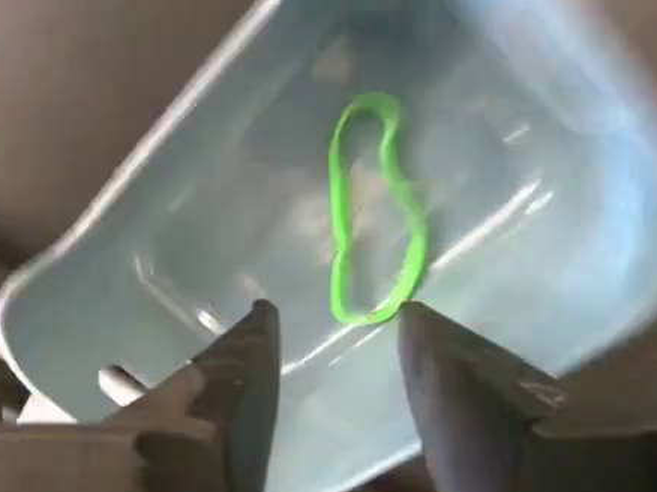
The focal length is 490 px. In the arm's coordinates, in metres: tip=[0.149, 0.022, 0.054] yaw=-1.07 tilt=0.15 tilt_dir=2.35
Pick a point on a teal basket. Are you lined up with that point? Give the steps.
Teal basket: pixel (188, 248)
Spot straight below the gripper: (352, 226)
Error right in the image ≈ -0.059 m
Error up in the image ≈ -0.011 m
Image right, in the arm's axes = (cos(yaw), sin(yaw)) = (cos(-1.07), sin(-1.07)) = (0.480, -0.877)
Image up, in the arm's axes = (-sin(yaw), cos(yaw)) = (0.877, 0.480)
Move = error right * image right + error up * image up = -0.059 * (0.480, -0.877) + (-0.011) * (0.877, 0.480) = (-0.038, 0.046) m
Target = tip + move = (0.149, 0.022) + (-0.038, 0.046) = (0.111, 0.068) m
Length of the move = sqrt((-0.038)^2 + 0.046^2) = 0.060 m
Lined up (within 0.02 m)? 0.060 >= 0.02, so no
